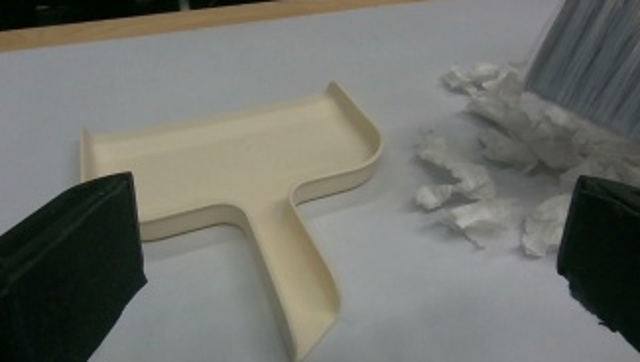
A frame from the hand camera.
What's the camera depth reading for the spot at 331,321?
About 7.5 inches.
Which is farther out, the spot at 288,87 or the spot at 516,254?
The spot at 288,87.
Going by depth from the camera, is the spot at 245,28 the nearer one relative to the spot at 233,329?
No.
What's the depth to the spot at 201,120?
About 11.4 inches.
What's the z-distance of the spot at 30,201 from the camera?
About 9.3 inches.
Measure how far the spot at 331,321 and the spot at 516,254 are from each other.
About 4.3 inches.
